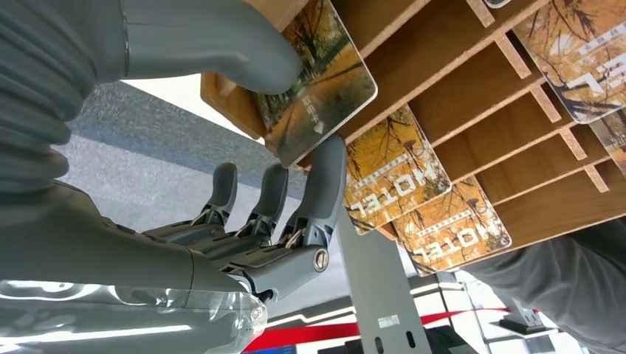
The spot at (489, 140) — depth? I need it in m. Maybe 0.132 meters.
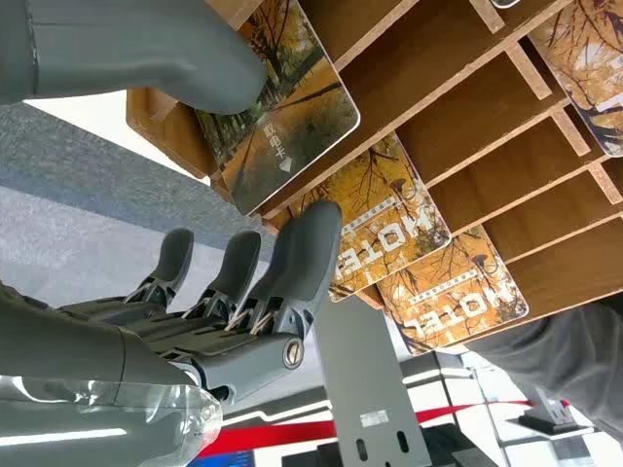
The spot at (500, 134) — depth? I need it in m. Maybe 0.128 meters.
